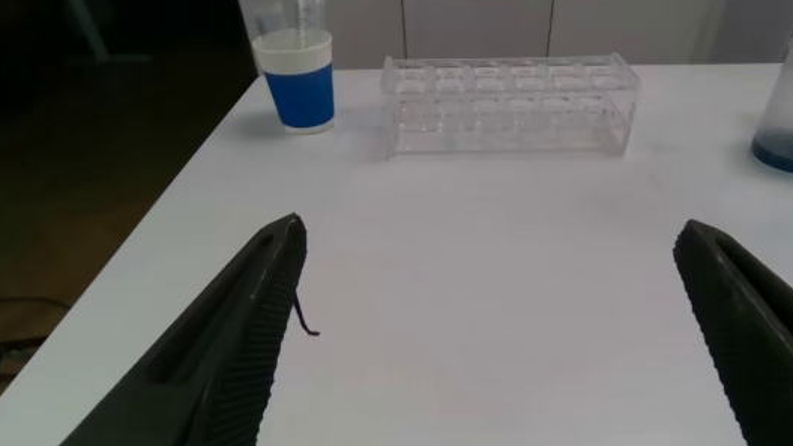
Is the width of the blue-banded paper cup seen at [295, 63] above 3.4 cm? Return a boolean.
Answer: true
